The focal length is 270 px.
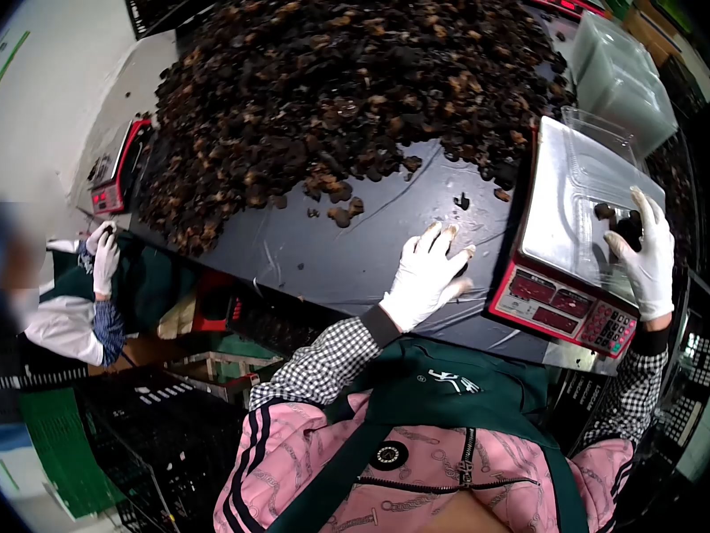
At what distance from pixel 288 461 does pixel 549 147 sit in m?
0.49

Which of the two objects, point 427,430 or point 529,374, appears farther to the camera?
point 529,374

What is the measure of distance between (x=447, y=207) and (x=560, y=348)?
0.32 metres

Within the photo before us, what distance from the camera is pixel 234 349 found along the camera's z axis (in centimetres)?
142.8

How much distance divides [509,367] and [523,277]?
0.17 m

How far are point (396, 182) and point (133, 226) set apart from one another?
773 mm

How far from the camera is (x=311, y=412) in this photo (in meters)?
0.30

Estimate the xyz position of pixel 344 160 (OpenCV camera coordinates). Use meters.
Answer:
(-0.017, -0.177, 0.434)

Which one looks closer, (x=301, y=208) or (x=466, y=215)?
(x=466, y=215)

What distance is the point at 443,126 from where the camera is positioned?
1.330 ft

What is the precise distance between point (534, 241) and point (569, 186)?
105 mm

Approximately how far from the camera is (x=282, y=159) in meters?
0.43

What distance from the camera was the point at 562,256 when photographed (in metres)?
0.28

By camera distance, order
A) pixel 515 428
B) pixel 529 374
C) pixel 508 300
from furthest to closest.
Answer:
1. pixel 529 374
2. pixel 508 300
3. pixel 515 428

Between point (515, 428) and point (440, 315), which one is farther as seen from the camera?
point (440, 315)

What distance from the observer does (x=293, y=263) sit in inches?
18.93

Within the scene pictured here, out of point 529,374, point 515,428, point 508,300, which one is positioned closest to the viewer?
point 515,428

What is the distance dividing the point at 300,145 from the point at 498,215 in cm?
35.4

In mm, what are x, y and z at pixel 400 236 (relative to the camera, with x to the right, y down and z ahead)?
(74, -49, 438)

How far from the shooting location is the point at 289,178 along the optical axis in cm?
47.1

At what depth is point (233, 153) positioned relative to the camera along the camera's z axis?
449 millimetres

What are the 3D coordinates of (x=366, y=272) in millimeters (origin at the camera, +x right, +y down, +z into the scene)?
(20, 10, 450)

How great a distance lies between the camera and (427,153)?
43.2 centimetres
